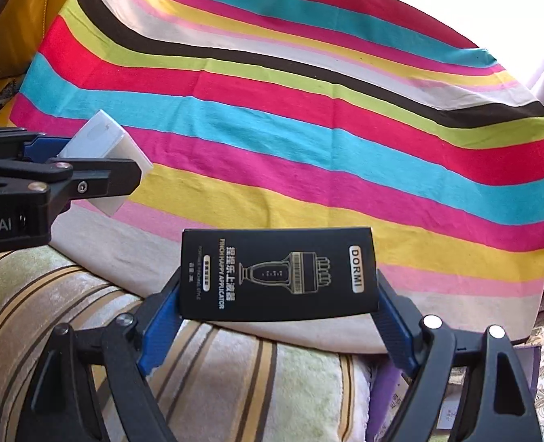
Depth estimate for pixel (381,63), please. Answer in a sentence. The z-distance from the camera to pixel (381,63) is 38.8 cm.
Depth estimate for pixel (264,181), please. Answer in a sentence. The z-distance from the camera to pixel (264,181) is 22.7 cm.
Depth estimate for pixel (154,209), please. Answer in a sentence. The z-distance from the camera to pixel (154,209) is 20.3 cm.
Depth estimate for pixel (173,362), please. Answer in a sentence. The z-distance from the camera to pixel (173,362) is 11.9 cm.
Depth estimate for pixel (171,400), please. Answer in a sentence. The z-distance from the camera to pixel (171,400) is 9.7 cm.
